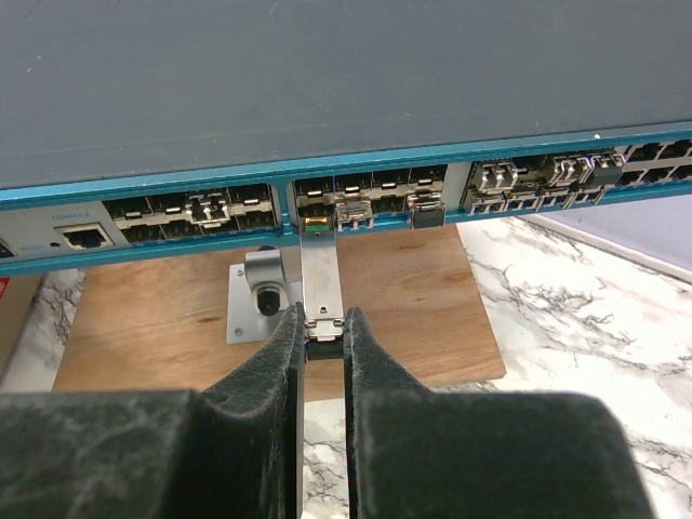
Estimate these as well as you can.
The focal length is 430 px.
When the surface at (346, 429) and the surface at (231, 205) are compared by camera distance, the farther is the surface at (231, 205).
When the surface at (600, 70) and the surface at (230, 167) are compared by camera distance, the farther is the surface at (600, 70).
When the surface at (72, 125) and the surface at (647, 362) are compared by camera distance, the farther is the surface at (647, 362).
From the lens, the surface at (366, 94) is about 16.7 centimeters away.
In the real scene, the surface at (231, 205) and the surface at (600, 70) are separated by 16.3 centimeters, point to point.
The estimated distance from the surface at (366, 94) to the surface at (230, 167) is 6.2 centimeters.
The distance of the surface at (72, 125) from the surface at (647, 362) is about 50.0 centimeters.
